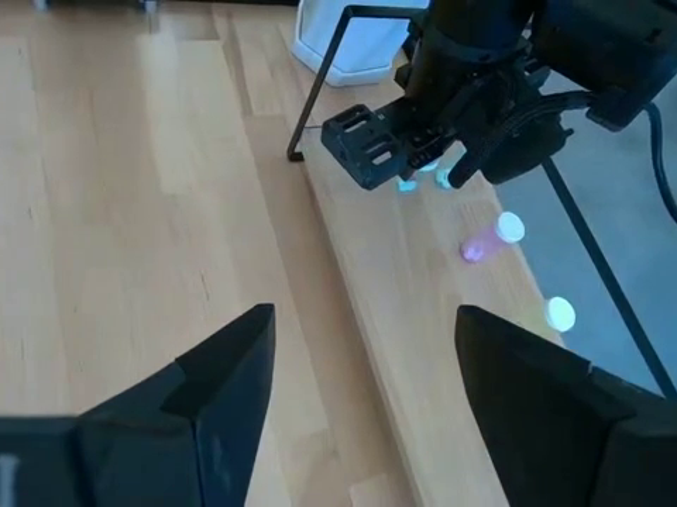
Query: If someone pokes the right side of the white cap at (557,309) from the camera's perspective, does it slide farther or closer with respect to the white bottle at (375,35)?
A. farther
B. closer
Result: B.
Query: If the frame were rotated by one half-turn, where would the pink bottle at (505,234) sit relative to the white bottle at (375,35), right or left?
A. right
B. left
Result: B.
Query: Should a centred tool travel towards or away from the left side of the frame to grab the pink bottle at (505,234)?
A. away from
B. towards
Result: A.
